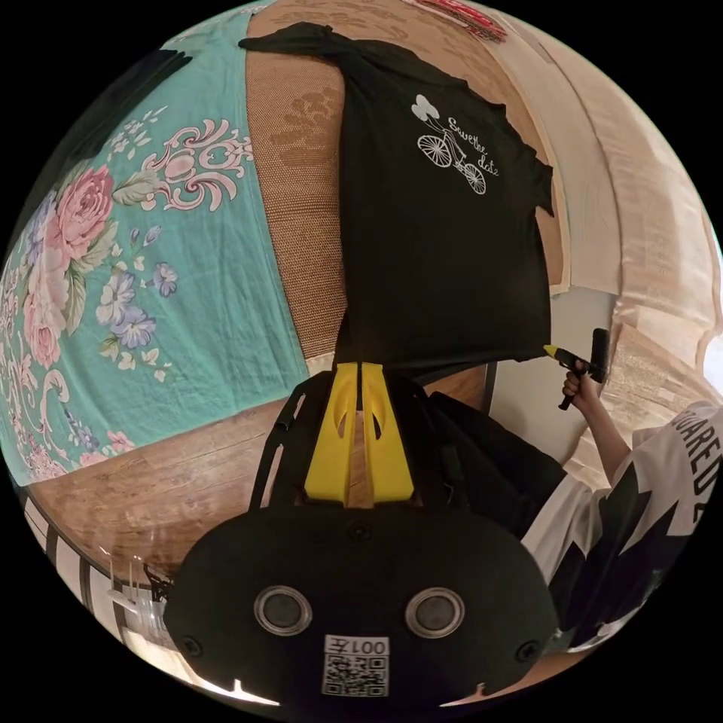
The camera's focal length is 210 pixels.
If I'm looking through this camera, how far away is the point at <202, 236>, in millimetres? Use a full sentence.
Looking through the camera, the point at <202, 236> is about 129 millimeters away.
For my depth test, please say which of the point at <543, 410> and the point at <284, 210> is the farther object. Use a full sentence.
Comparing how far the point at <543, 410> and the point at <284, 210> are from the camera, the farther is the point at <543, 410>.
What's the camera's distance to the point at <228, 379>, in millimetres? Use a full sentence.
The distance between the camera and the point at <228, 379> comes out to 183 millimeters.
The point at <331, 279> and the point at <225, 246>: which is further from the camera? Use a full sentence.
In terms of distance to the camera, between the point at <331, 279> and the point at <225, 246> the larger belongs to the point at <331, 279>.
